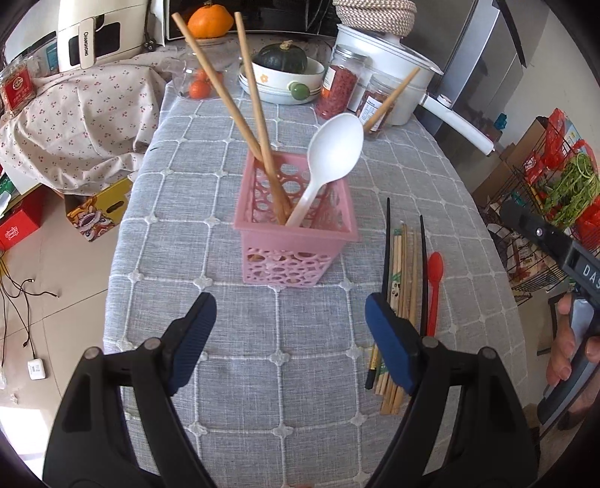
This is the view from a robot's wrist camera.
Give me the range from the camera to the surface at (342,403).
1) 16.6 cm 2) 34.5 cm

1

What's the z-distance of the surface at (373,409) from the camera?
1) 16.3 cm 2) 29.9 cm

1

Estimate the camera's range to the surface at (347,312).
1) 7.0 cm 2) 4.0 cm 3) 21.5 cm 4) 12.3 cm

3

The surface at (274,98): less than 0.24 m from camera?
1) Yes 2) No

2

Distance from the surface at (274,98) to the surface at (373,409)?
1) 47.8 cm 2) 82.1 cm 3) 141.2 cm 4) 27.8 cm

1

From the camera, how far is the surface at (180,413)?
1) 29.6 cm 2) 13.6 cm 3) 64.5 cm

2

